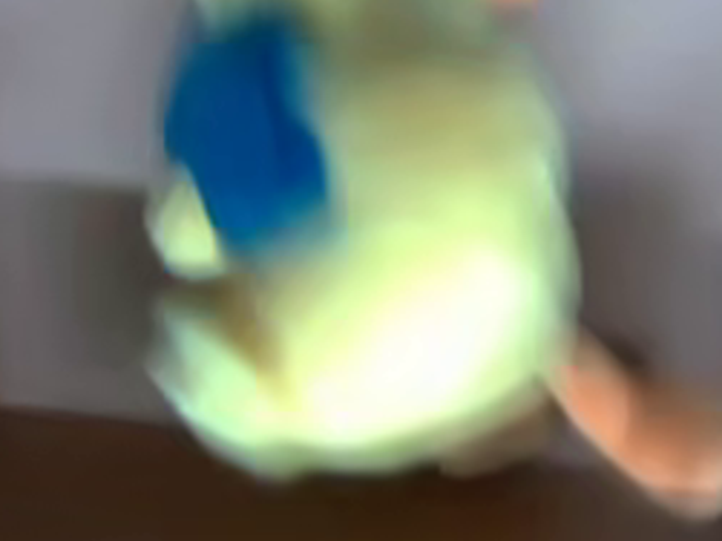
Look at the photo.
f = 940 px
**Question:** Is the point at (519, 113) more distant from the camera than 4 inches? (Y/N)
**Answer:** Y

**Question:** the point at (631, 470) or the point at (409, 395) nearer to camera
Answer in a sentence.
**Answer:** Looking at the point at (631, 470) and the point at (409, 395), the camera sits closer to the point at (409, 395).

**Question:** Which has the larger depth value, the point at (104, 366) or the point at (602, 113)? Answer in a sentence.
**Answer:** In this photo, of the point at (104, 366) and the point at (602, 113), the more distant one is the point at (104, 366).

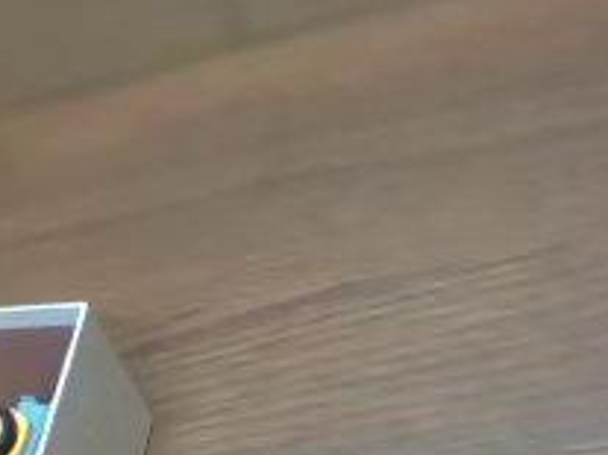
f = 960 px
**Question:** Is the point at (392, 365) more distant from the camera than 10 inches? (Y/N)
**Answer:** Y

**Question:** the point at (27, 289) or the point at (198, 19) nearer to camera
Answer in a sentence.
**Answer:** Looking at the point at (27, 289) and the point at (198, 19), the camera sits closer to the point at (27, 289).

**Question:** Which has the larger depth value, the point at (10, 4) or the point at (606, 418)? Answer in a sentence.
**Answer:** In this photo, of the point at (10, 4) and the point at (606, 418), the more distant one is the point at (10, 4).

